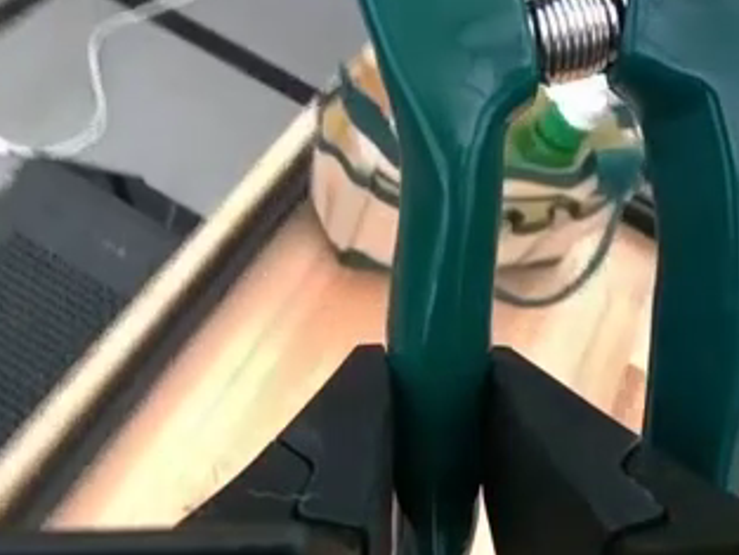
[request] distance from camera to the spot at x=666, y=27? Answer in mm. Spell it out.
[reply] Eighty-four millimetres.
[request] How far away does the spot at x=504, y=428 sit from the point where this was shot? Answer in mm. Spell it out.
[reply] Eighty-five millimetres.
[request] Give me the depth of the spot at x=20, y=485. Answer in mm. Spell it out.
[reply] Three hundred eighty-three millimetres.
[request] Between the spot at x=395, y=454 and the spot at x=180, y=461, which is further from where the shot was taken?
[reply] The spot at x=180, y=461.
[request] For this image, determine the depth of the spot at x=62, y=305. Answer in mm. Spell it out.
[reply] Six hundred twenty-six millimetres.
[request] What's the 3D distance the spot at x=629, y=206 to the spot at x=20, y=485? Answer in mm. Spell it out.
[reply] Four hundred forty-nine millimetres.
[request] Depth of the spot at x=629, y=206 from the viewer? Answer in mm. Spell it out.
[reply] Five hundred seventy-nine millimetres.
